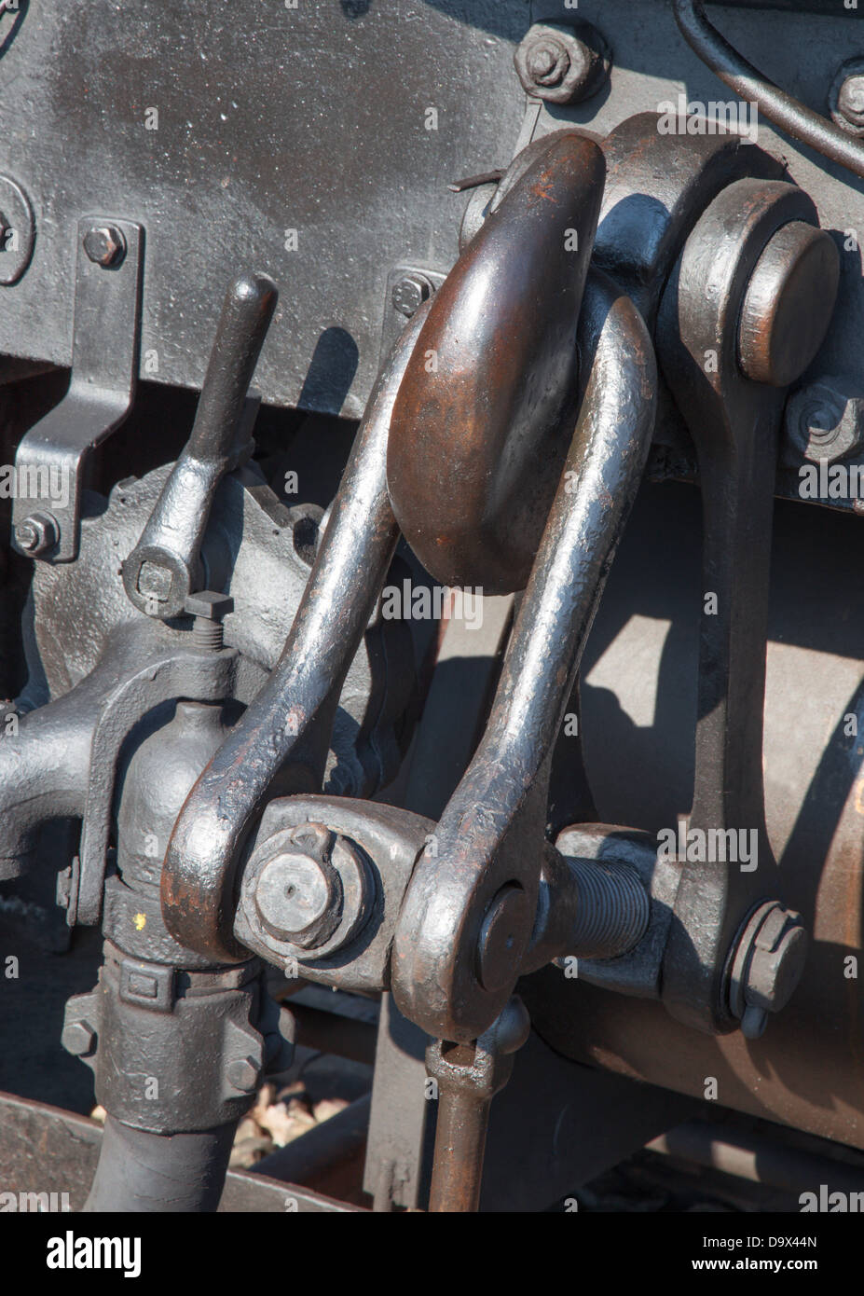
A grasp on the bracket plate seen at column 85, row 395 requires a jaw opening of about 0.034 metres.
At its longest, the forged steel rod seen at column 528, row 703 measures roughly 0.317 metres.
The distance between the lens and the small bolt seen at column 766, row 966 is 1.095 metres.
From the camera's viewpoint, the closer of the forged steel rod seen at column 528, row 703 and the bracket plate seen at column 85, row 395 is the forged steel rod.
